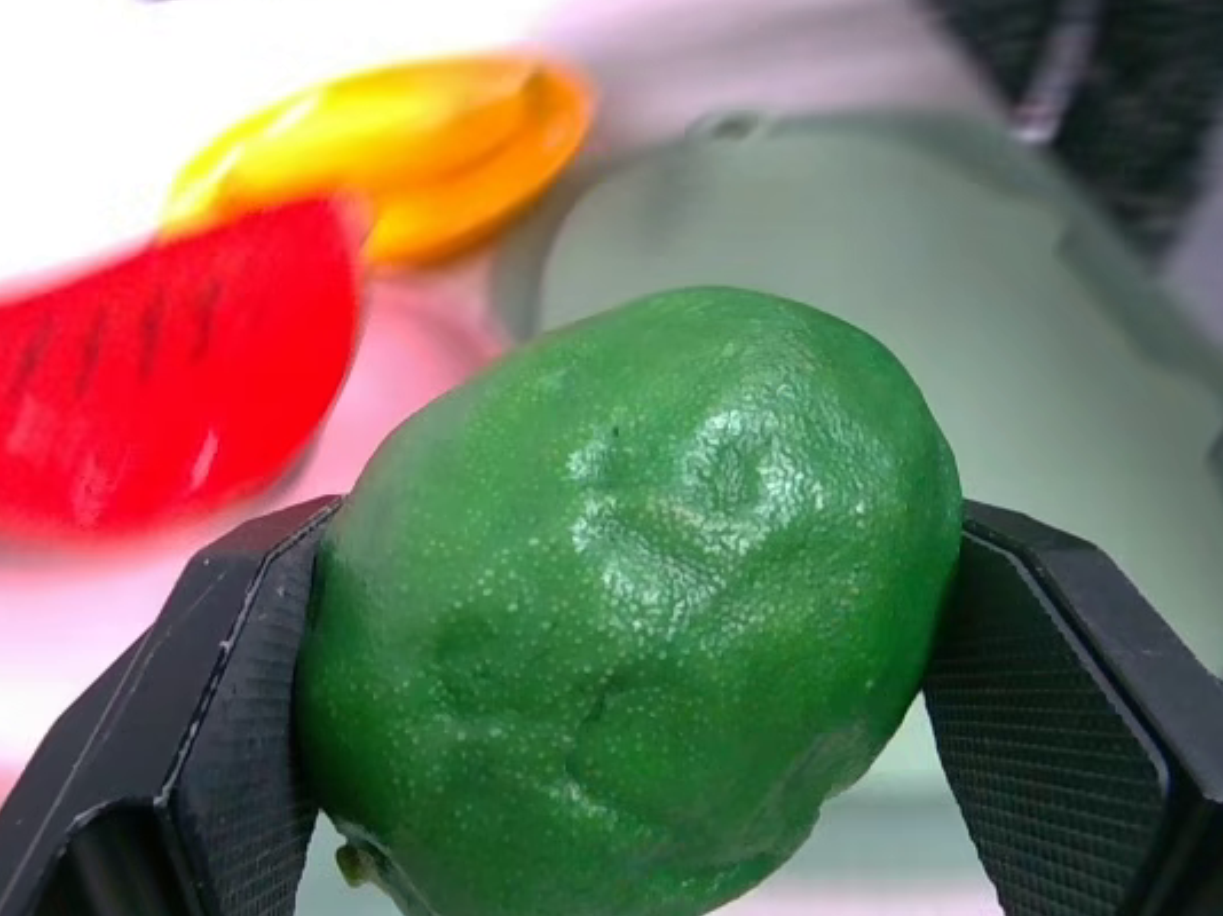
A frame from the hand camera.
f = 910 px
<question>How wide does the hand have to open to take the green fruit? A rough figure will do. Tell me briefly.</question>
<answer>7 centimetres, roughly.</answer>
